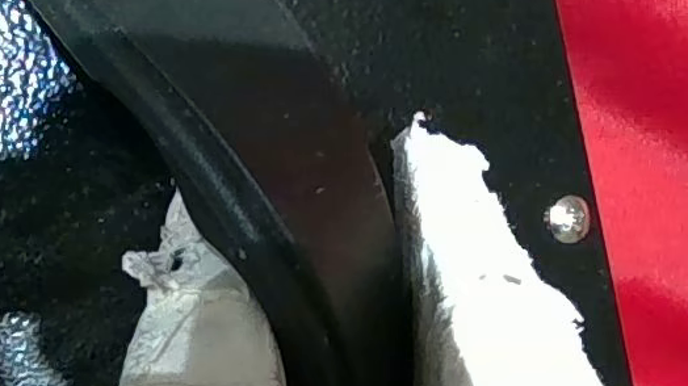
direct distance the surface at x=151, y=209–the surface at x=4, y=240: 23 mm
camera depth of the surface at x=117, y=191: 131 mm
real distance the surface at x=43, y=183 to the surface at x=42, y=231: 7 mm
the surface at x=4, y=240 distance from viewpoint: 124 mm
